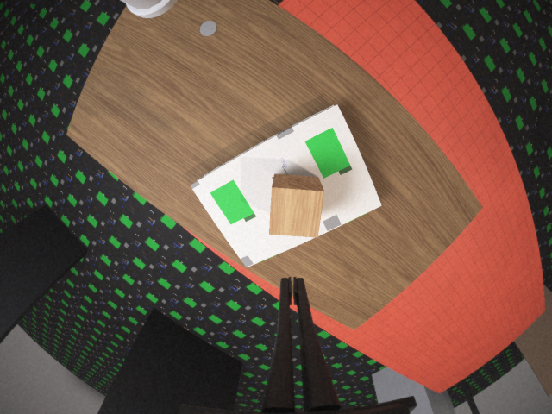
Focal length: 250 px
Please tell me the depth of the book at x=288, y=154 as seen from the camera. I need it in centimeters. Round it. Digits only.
31
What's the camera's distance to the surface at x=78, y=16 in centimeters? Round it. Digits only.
81
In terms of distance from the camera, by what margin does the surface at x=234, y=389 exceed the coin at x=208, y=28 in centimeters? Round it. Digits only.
117
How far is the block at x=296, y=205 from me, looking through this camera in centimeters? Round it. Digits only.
28
